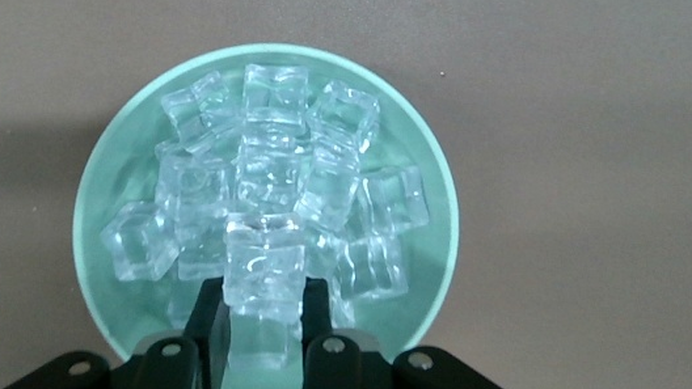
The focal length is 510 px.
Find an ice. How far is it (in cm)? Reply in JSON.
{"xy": [142, 244], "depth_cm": 18.4}
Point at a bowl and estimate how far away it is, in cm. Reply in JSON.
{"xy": [121, 169], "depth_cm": 17.8}
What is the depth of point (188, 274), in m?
0.187
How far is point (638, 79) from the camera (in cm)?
23.6
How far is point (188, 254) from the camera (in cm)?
18.7
